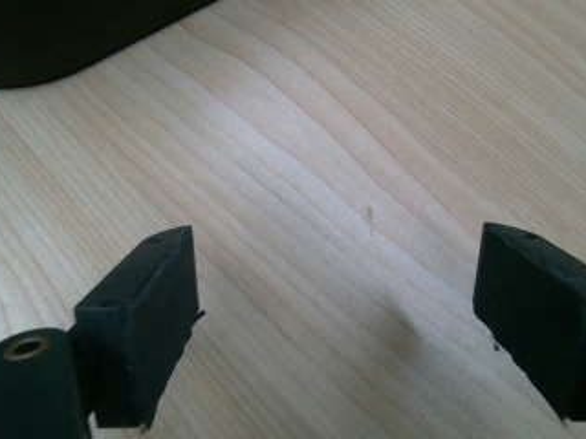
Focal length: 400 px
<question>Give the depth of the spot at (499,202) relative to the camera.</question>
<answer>0.139 m, roughly.</answer>
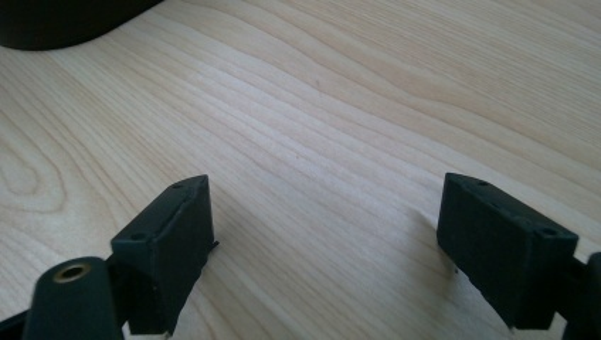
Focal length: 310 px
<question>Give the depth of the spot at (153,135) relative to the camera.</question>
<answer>0.124 m, roughly.</answer>
